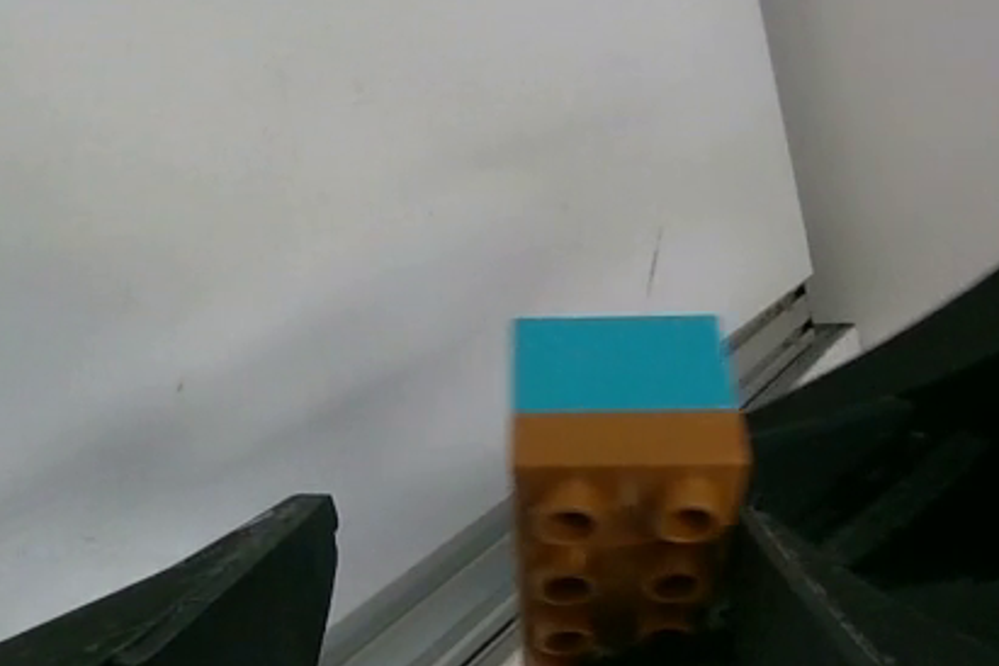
Trimming the picture strip by strip from its top, does the teal-topped brick at <638, 360> survive longer than the brown lego at <625, 494>?
=> no
Suppose the picture is drawn on a screen starting at its bottom row. Which shows up first, the brown lego at <625, 494> or the teal-topped brick at <638, 360>?
=> the brown lego
